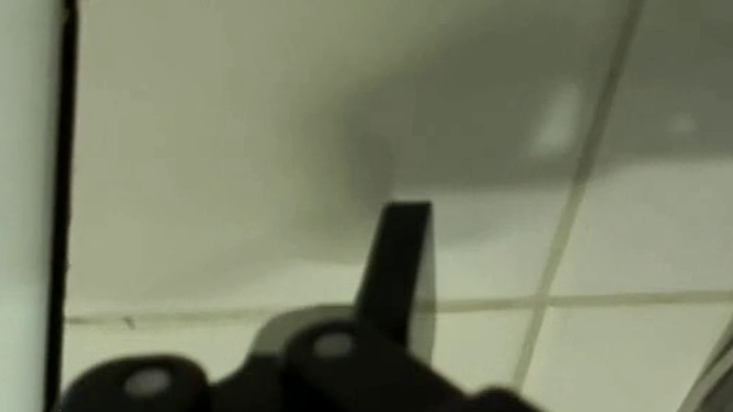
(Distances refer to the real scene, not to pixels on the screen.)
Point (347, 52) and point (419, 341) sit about 0.043 metres from each other.
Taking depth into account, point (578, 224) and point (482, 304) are 0.022 metres apart.
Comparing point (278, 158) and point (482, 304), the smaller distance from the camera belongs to point (278, 158).
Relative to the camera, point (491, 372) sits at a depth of 0.198 metres.
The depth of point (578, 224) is 0.181 metres.
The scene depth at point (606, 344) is 0.201 metres.
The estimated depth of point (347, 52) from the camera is 0.152 metres.
